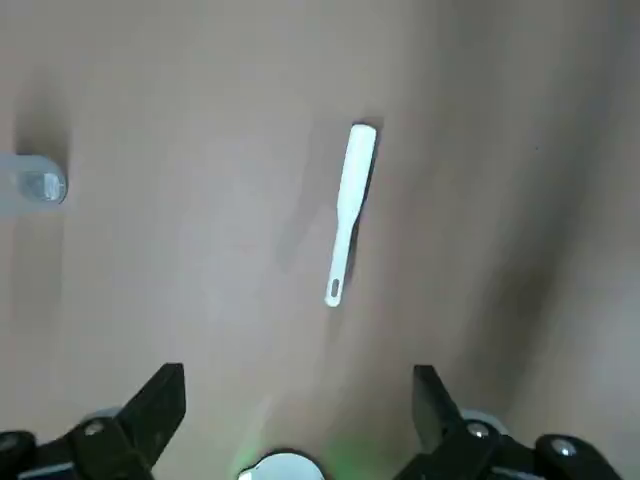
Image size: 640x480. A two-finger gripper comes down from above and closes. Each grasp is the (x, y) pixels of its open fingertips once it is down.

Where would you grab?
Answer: [[329, 209], [363, 215]]

